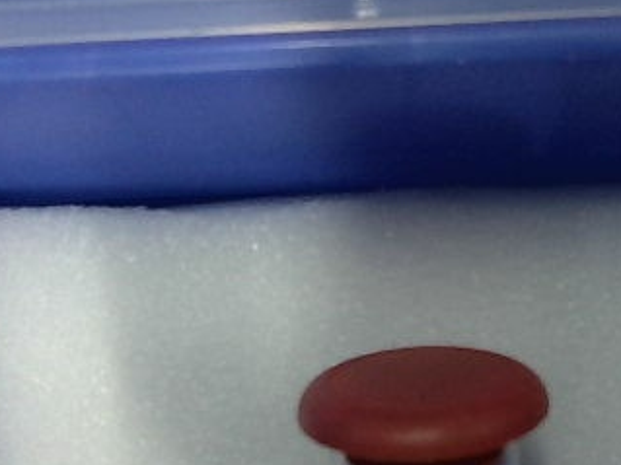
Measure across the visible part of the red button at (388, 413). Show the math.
Real size ≈ 3.8 cm
Endpoints: (300, 413), (544, 413)
Size in the image = 544 - 300 = 244 px
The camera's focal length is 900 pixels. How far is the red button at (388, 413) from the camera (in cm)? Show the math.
Distance = focal length × real size / size in the image = 900 × 3.8 / 244 = 14.0 cm
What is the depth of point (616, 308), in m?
0.165
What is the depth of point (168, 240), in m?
0.165
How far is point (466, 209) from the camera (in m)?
0.164
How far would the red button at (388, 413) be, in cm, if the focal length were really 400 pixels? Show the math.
Distance = focal length × real size / size in the image = 400 × 3.8 / 244 = 6.2 cm
